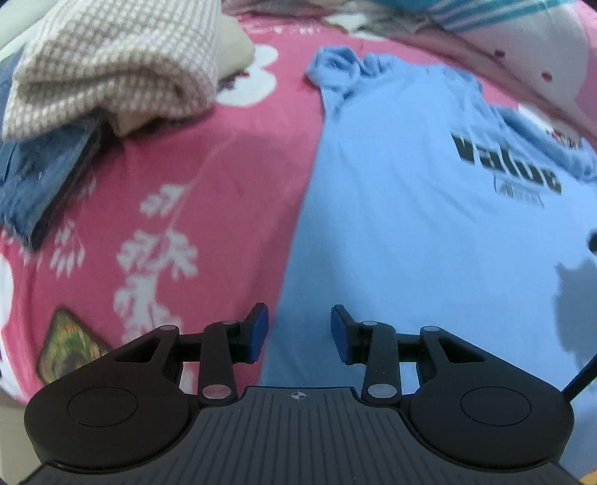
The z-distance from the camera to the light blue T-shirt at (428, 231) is 6.7 inches.
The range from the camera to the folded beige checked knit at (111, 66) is 5.4 inches.
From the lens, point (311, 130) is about 8.6 inches away.
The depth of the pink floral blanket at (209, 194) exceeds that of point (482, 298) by 1.6 inches.
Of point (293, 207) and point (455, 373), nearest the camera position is point (455, 373).
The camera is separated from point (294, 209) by 7.1 inches.
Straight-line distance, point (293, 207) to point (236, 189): 1.7 inches.
